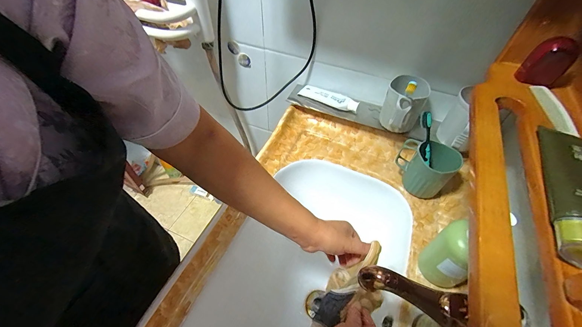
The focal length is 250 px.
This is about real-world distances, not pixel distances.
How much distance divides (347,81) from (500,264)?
1.869 feet

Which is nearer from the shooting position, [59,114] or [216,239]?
[59,114]

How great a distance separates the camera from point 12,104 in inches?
5.88

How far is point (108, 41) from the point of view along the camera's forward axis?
8.11 inches

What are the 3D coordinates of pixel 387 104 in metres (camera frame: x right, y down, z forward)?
(0.224, -0.137, 0.592)

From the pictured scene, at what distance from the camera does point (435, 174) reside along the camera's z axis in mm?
506

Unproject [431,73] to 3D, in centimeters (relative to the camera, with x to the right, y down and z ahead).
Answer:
(30.5, -19.5, 55.1)

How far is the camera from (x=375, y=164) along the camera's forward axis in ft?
2.149

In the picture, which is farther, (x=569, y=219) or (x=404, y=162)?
(x=404, y=162)

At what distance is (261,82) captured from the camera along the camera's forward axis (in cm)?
80.1

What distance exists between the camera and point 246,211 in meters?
0.394

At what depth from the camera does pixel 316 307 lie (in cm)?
56.5

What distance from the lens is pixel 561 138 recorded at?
281 mm

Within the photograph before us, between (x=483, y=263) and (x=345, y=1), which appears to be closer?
(x=483, y=263)

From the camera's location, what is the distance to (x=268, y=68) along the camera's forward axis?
29.52 inches

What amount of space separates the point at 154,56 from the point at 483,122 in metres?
0.382

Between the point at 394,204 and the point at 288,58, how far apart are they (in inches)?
18.39

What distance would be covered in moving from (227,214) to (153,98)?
1.019 feet

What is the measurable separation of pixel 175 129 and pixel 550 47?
19.65 inches

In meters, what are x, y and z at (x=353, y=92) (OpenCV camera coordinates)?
(0.172, -0.197, 0.698)

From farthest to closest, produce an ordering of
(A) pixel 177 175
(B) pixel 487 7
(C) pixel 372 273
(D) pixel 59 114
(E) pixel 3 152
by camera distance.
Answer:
(A) pixel 177 175
(B) pixel 487 7
(C) pixel 372 273
(D) pixel 59 114
(E) pixel 3 152

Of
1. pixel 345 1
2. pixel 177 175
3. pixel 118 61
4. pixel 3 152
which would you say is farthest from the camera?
pixel 177 175

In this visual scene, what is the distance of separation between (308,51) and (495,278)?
58.9cm
